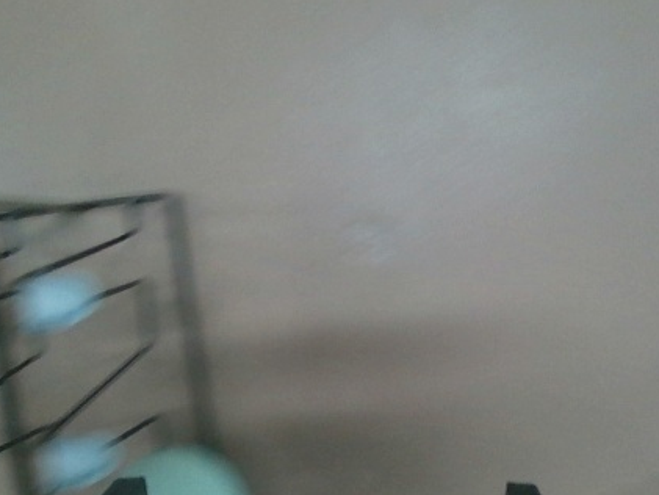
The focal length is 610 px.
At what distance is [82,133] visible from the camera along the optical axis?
1.294 feet

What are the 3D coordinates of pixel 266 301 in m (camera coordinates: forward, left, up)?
(0.390, 0.040, -0.035)

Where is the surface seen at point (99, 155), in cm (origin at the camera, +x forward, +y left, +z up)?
(39.4, 14.4, 5.7)

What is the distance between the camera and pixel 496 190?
0.374 m

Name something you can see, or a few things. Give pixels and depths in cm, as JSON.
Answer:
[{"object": "rack", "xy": [55, 351], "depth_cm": 40.3}]

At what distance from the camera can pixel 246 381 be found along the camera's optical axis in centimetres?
39.4

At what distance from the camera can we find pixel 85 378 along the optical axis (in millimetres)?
402

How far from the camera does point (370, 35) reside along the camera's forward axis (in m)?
0.376

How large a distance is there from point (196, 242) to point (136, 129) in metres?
0.079

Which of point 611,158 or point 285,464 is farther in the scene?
point 285,464

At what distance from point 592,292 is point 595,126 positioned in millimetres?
103

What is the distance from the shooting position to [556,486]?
38.0cm

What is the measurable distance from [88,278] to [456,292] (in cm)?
23.6

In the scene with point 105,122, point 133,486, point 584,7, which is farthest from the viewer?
point 105,122

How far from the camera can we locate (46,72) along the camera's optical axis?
39.4cm

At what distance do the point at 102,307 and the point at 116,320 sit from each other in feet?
0.040

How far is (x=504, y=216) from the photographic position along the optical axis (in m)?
0.375
